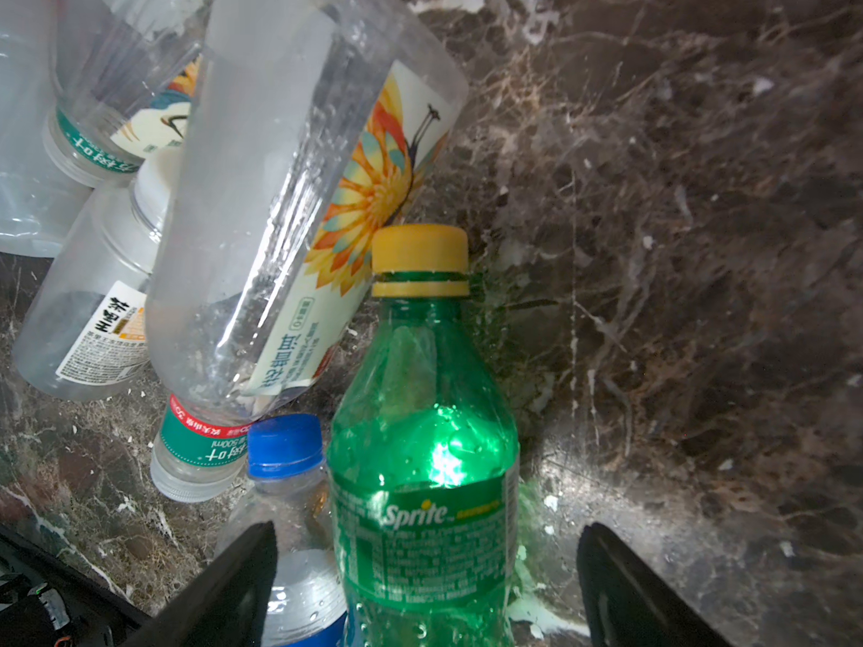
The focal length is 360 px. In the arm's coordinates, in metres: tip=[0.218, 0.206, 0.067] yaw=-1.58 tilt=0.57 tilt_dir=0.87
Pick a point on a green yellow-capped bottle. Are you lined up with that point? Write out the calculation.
Green yellow-capped bottle: pixel (423, 450)
Where the gripper would land: (425, 540)
Gap right in the image ≈ -0.003 m
Gap up in the image ≈ 0.021 m
Image right, in the arm's axes = (cos(yaw), sin(yaw)) = (cos(-1.58), sin(-1.58)) = (-0.009, -1.000)
Image up, in the arm's axes = (-sin(yaw), cos(yaw)) = (1.000, -0.009)
Move = gap right * image right + gap up * image up = -0.003 * (-0.009, -1.000) + 0.021 * (1.000, -0.009) = (0.021, 0.003) m
New position = tip + move = (0.218, 0.206) + (0.021, 0.003) = (0.239, 0.209) m
Length of the move = sqrt(0.021^2 + 0.003^2) = 0.021 m
Lined up (within 0.02 m)? 0.021 >= 0.02, so no
